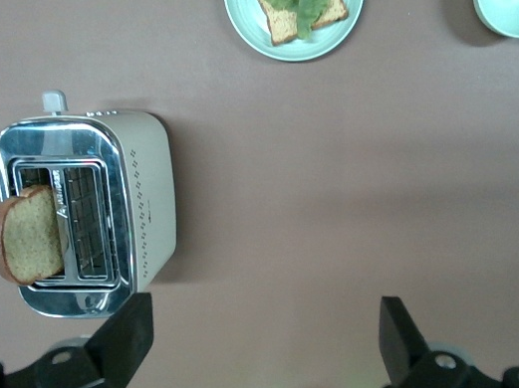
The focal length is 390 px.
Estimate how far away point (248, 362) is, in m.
0.687
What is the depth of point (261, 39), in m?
0.568
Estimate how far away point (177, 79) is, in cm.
59.4
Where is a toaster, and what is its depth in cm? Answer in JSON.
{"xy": [103, 161], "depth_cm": 43.9}
